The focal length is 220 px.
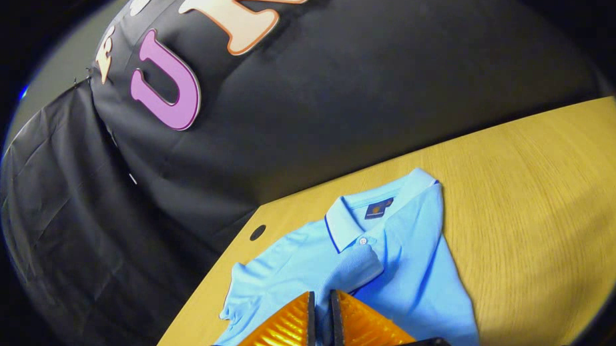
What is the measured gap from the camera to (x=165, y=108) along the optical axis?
0.442 metres

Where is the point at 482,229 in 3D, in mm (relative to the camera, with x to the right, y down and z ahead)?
(170, 56, 151)

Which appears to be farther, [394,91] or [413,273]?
[394,91]

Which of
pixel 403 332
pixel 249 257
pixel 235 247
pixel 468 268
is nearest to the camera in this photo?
pixel 403 332

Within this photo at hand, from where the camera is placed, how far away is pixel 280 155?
45.2 cm

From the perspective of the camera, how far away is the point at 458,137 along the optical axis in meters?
0.299

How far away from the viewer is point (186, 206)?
2.201 ft

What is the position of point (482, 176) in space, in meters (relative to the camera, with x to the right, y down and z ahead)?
(0.216, -0.004, 0.202)

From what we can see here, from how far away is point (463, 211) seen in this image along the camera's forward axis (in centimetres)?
18.5

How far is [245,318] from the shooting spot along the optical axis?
0.220m

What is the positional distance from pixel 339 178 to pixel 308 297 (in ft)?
1.171

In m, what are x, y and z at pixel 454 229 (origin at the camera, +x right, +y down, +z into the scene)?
(0.151, 0.061, 0.175)

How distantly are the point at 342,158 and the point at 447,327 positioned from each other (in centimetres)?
36.4

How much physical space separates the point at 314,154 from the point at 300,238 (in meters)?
0.189

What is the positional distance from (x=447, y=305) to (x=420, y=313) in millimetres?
24

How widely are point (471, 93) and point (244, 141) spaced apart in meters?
0.444

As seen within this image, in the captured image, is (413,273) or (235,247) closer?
(413,273)

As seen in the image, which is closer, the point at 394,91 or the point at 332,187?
the point at 394,91

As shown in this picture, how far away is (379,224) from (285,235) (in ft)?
0.657

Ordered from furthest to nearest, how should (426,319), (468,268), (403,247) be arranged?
1. (403,247)
2. (468,268)
3. (426,319)

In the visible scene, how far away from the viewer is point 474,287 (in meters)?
0.110

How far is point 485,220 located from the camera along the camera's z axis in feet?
0.509

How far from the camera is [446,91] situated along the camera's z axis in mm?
253
